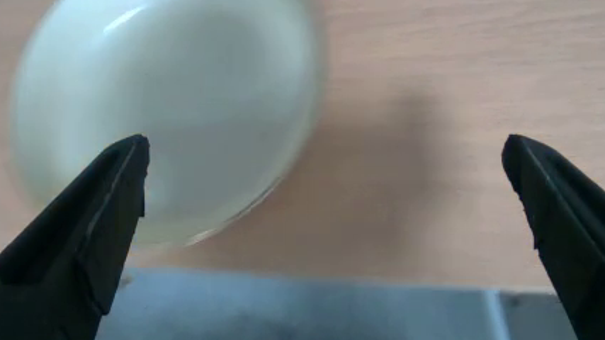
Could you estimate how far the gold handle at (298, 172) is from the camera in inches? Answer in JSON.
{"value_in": null}

Checking: how far is the spot at (427, 80) from my camera right now in inches? Answer in JSON.
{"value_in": 8.7}

Taking depth into account, what's the distance between the spot at (233, 180) and the dish at (169, 89) in inches? Answer in JSON.
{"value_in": 2.6}

